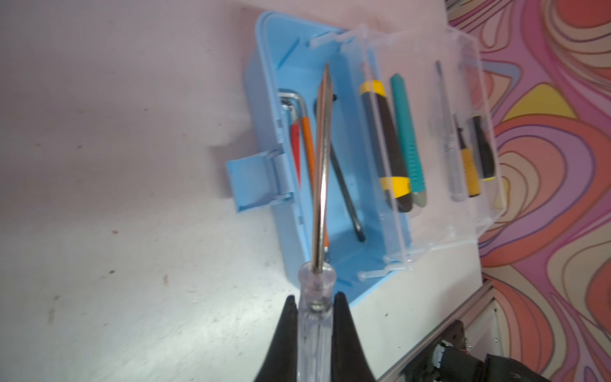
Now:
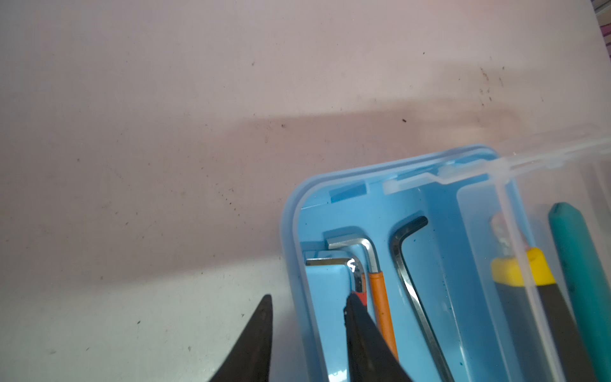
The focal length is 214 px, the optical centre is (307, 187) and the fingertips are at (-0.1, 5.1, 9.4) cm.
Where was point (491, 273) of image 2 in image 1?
[360, 91]
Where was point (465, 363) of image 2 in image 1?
[354, 183]
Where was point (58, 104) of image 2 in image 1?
out of view
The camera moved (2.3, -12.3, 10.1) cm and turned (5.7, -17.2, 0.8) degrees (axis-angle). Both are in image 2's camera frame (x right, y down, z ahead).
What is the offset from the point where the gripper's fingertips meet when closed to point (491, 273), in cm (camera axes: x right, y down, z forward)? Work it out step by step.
Match in image 1: (360, 91)
Lens distortion: small, but non-square pixels can throw off triangulation
Estimated depth: about 11.7 cm
Right of the camera: about 10.1 cm
Down from the camera: about 4.4 cm
Offset = (right, down, depth) - fingertips = (10.1, 4.4, 11.7) - (-0.1, 5.1, 9.4) = (10.2, -0.7, 2.3) cm
Would closing now pinch that exact spot? no
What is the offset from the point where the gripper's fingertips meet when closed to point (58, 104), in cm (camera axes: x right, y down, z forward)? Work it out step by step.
Match in image 1: out of view, so can't triangulate
Estimated depth: about 14.0 cm
Right of the camera: about -16.4 cm
Down from the camera: about -5.1 cm
Offset = (right, down, depth) - fingertips = (-16.4, -5.1, 14.0) - (-0.1, 5.1, 9.4) = (-16.3, -10.2, 4.6) cm
Would closing now pinch that exact spot? no
